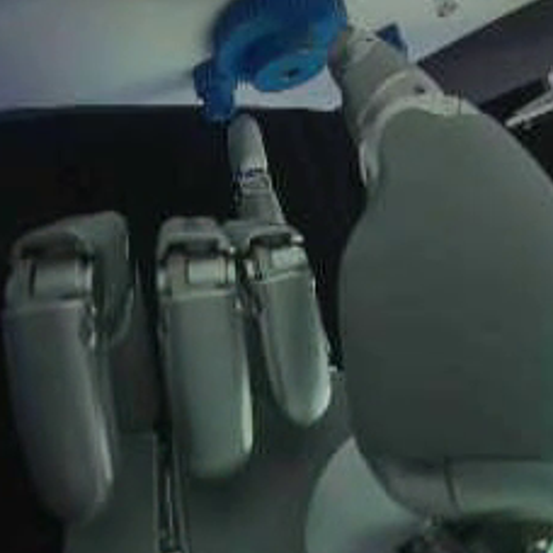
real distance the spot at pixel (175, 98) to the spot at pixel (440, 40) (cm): 18
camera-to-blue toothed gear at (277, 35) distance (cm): 11
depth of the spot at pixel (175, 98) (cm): 17
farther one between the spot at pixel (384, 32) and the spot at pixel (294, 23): spot at pixel (384, 32)
